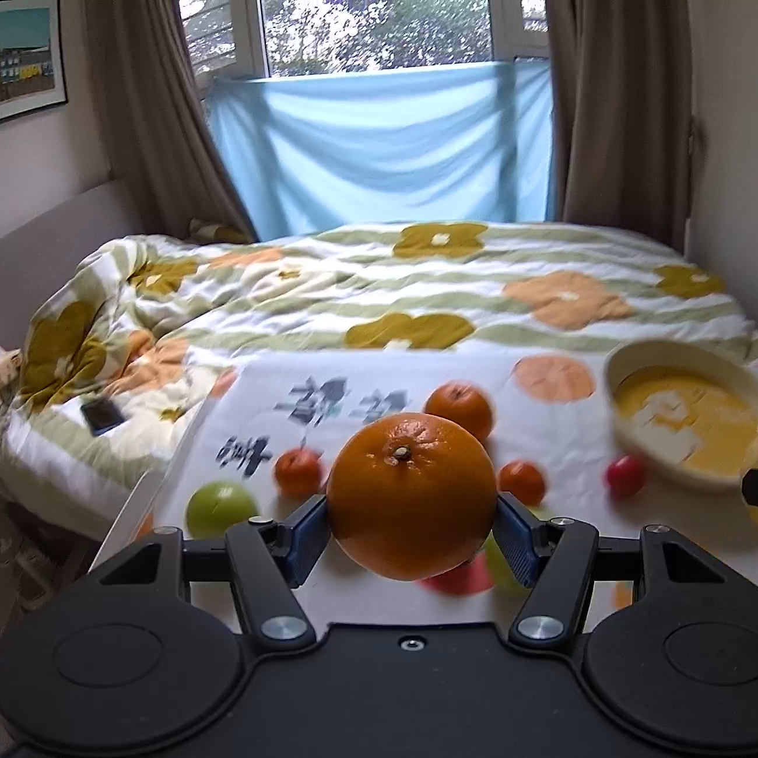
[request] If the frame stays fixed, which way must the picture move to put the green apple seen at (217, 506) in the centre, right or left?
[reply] right
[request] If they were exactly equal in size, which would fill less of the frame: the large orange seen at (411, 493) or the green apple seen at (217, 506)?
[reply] the green apple
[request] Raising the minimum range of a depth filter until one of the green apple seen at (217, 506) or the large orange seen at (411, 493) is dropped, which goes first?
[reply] the large orange
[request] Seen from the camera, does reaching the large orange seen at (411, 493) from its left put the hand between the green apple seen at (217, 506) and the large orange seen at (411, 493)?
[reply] yes
